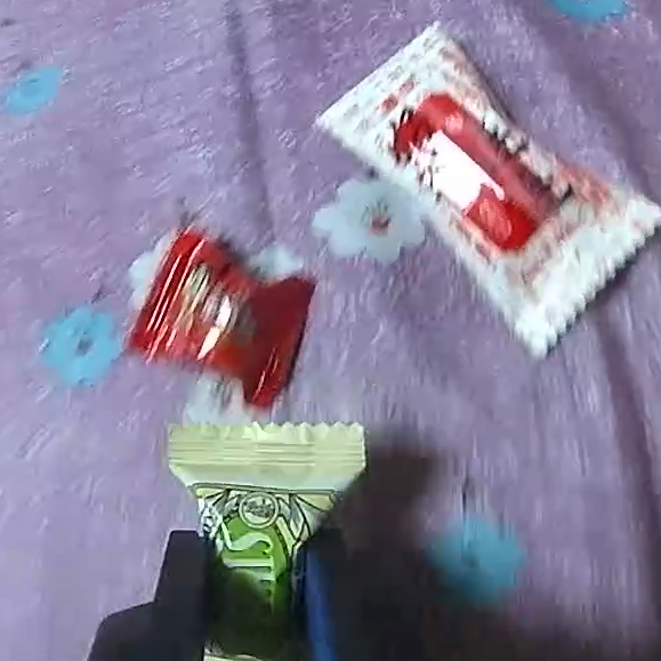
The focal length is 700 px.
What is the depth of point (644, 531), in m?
0.12
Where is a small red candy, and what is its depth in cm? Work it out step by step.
Pixel: (206, 313)
Endpoints: (150, 285), (297, 350)
Span in pixels = sqrt((297 - 150)^2 + (350 - 285)^2) = 161 px
True span ≈ 3.7 cm
Depth = focal length * true span / span in pixels = 700 * 3.7 / 161 = 16.1 cm
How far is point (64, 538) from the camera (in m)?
0.16
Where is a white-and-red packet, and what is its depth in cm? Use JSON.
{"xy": [542, 235], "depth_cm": 13.2}
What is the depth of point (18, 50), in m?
0.21
